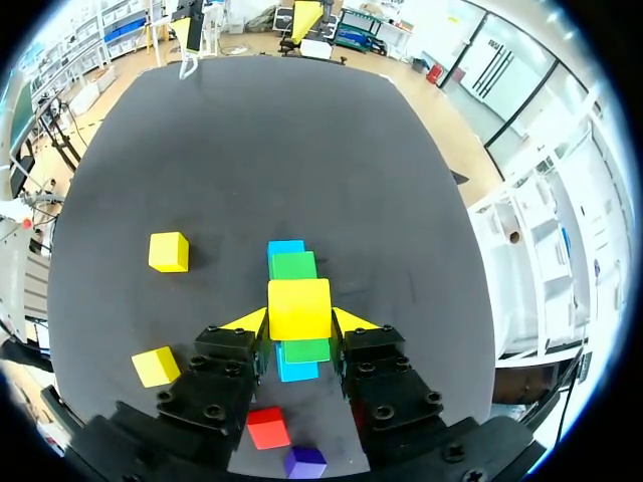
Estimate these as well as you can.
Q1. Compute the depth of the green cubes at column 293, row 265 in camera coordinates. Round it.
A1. roughly 14 cm

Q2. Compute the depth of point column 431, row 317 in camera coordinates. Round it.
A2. roughly 21 cm

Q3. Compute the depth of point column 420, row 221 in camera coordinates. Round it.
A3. roughly 26 cm

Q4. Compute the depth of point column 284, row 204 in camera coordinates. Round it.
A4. roughly 23 cm

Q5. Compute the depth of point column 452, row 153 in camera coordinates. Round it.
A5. roughly 179 cm

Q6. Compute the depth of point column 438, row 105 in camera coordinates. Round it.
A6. roughly 229 cm

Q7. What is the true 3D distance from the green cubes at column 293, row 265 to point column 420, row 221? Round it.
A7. roughly 20 cm

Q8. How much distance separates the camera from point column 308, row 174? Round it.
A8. roughly 25 cm

